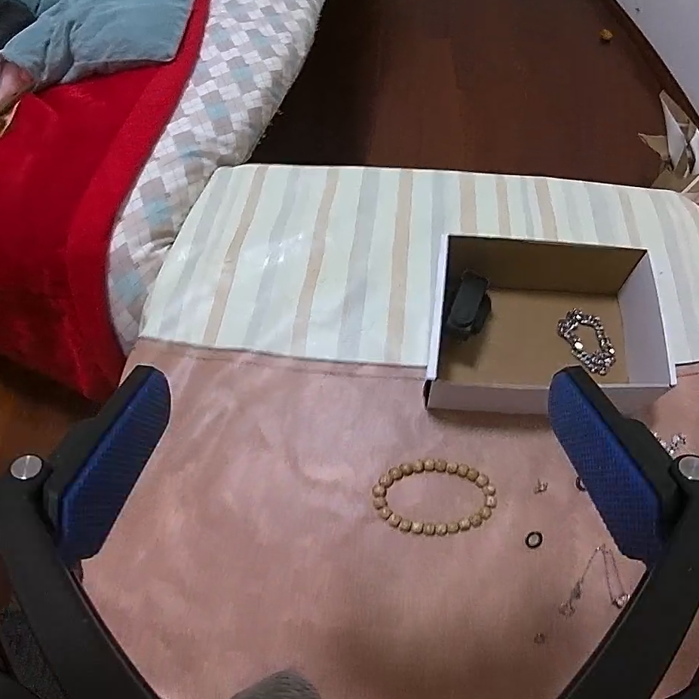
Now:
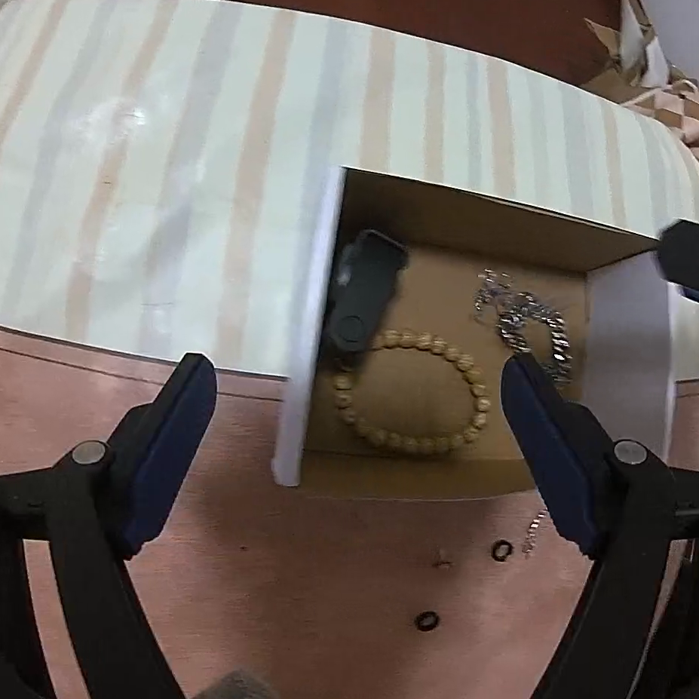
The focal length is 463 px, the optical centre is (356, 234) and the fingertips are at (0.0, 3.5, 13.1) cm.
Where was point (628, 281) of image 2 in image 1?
[638, 285]
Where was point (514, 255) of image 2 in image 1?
[567, 288]
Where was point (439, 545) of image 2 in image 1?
[540, 475]
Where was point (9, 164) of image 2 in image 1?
[244, 265]
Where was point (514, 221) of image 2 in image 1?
[559, 258]
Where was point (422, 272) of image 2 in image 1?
[508, 305]
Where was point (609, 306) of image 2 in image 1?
[631, 308]
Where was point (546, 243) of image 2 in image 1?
[584, 273]
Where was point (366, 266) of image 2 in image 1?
[467, 287]
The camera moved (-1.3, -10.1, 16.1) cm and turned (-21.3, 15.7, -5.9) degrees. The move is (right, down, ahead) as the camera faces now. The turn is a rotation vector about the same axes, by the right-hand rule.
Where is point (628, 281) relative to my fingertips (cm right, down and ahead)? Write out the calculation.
Match in image 1: (638, 285)
Lens distortion: too large to triangulate
Estimated depth ≈ 22.6 cm
Right of the camera ≈ 15.2 cm
Down from the camera ≈ 2.6 cm
From the fingertips = (right, down, depth) - fingertips = (15.2, 2.6, 22.6) - (0.0, 3.5, 13.1) = (15.2, -0.9, 9.5) cm
Between the fingers? no
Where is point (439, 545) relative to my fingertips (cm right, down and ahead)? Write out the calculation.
Match in image 1: (540, 475)
Lens distortion: noticeable, but triangulation still works here
Without the rotation = (540, 475) rotated by (21.3, -15.7, 5.9) degrees = (379, 285)
Parallax in y = 285 - 545 = -260 px
Pixels from centre = 285 - 234 = 51 px
Depth = (focal length × move down - pixels from centre × move ahead) / parallax = (463 × (-10.1) - 51 × 16.1) / (-260) = (-4676.3 - 821.1) / (-260) = -5497.4 / (-260) = 21.1 cm
Right of the camera ≈ 4.6 cm
Down from the camera ≈ 17.2 cm
From the fingertips = (right, down, depth) - fingertips = (4.6, 17.2, 21.1) - (0.0, 3.5, 13.1) = (4.6, 13.7, 8.0) cm
Between the fingers? no
